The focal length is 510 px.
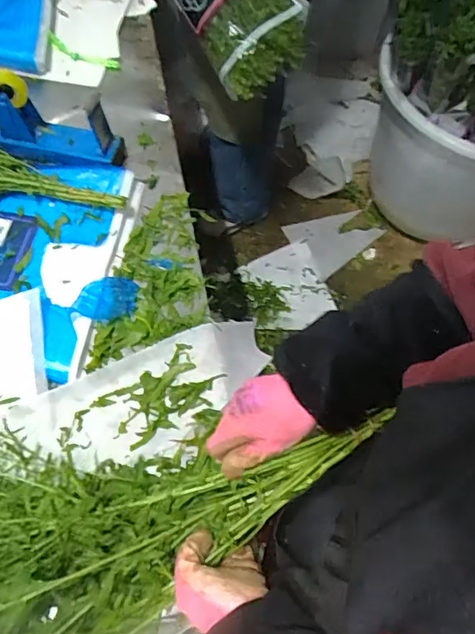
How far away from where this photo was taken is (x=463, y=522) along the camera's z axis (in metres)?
0.265

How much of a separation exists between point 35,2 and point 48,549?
937mm

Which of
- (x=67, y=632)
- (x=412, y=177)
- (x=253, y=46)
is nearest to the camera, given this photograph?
(x=67, y=632)

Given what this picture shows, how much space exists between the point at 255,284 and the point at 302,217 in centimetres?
42.5

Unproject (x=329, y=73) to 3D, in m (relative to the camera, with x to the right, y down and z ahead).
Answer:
(0.380, -1.006, 2.035)

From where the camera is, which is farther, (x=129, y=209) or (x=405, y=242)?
(x=405, y=242)

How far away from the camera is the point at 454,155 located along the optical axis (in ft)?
4.361

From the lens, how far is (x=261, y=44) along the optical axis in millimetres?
927

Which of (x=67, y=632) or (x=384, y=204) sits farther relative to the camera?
(x=384, y=204)

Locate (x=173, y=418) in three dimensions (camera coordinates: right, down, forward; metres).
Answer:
(-0.078, 0.122, 0.622)

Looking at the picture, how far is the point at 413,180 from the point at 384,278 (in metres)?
0.333

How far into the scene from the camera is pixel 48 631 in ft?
1.432

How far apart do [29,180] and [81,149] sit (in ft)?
0.343

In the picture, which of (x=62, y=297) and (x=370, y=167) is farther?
(x=370, y=167)

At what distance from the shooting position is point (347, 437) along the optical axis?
50.1 cm

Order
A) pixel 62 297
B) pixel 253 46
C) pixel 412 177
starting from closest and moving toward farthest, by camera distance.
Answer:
pixel 62 297 → pixel 253 46 → pixel 412 177

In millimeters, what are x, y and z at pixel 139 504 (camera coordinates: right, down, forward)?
(-90, 171, 477)

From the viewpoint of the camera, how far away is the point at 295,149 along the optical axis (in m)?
1.908

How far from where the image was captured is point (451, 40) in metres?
1.039

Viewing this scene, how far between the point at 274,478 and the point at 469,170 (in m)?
1.203

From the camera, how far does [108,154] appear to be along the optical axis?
76.4 cm

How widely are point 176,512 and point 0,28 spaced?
88.7 cm

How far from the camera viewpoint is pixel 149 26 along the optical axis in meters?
0.986
